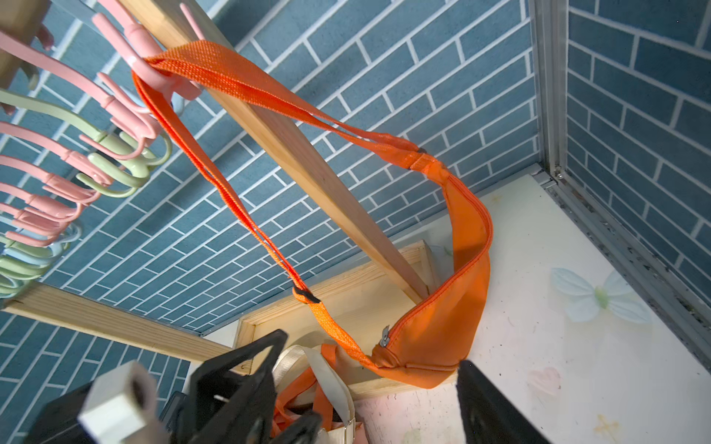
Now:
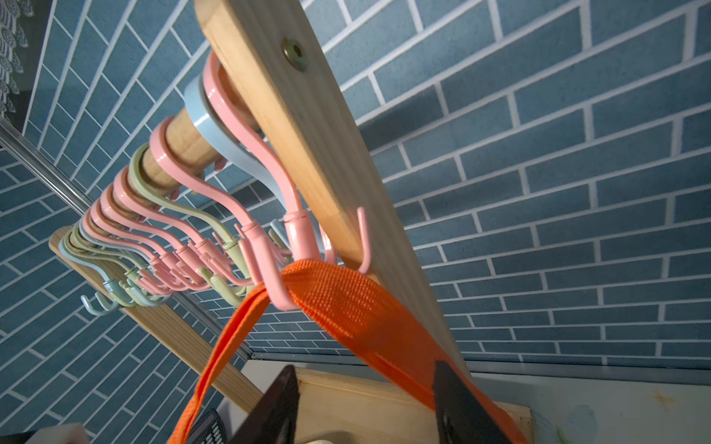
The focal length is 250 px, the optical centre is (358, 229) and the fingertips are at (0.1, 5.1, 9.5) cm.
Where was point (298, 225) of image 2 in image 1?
[137, 35]
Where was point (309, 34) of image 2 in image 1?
out of view
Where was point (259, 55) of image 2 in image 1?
out of view
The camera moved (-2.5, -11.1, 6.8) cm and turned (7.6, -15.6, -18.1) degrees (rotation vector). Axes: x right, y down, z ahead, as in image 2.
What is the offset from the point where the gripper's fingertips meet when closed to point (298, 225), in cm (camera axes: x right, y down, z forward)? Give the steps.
Same point in image 1: (137, 35)
Lens distortion: small
With the camera's turn undone = (137, 35) rotated by (-7.6, 15.6, 18.1) degrees = (296, 69)
Shift in y = 69 - 225 = -156 px
Pixels from centre = 69 - 229 = -160 px
Depth = (focal length * move down - pixels from centre * move ahead) / shift = (250 * (-11.1) - (-160) * 6.8) / (-156) = (-2775 - (-1088)) / (-156) = -1687 / (-156) = 10.8 cm
Right of the camera = (x - centre x) * depth / focal length = (298 - 358) * 10.8 / 250 = -2.6 cm
Down from the camera = (y - centre y) * depth / focal length = (225 - 229) * 10.8 / 250 = -0.2 cm
From the fingertips = (right, down, depth) - fingertips = (-2.6, -0.2, 10.8) - (0.1, 5.1, 9.5) = (-2.7, -5.3, 1.3) cm
Between the fingers? no
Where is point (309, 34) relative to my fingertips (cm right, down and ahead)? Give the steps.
Same point in image 1: out of view, so can't triangulate
Estimated depth ~ 11.4 cm
Right of the camera ~ -2.3 cm
Down from the camera ~ -8.3 cm
From the fingertips = (right, down, depth) - fingertips = (-2.3, -8.3, 11.4) - (0.1, 5.1, 9.5) = (-2.4, -13.4, 1.9) cm
Between the fingers? no
